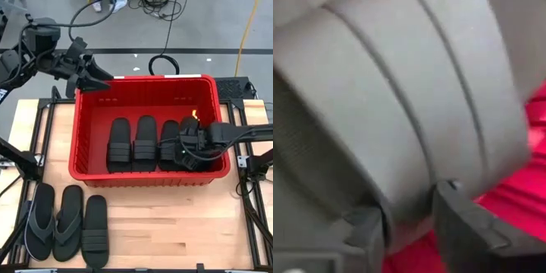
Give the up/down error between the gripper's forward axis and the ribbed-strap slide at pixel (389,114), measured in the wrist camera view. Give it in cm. 3.3 centimetres up
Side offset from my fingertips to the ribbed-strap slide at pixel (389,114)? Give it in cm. 0.8 centimetres left
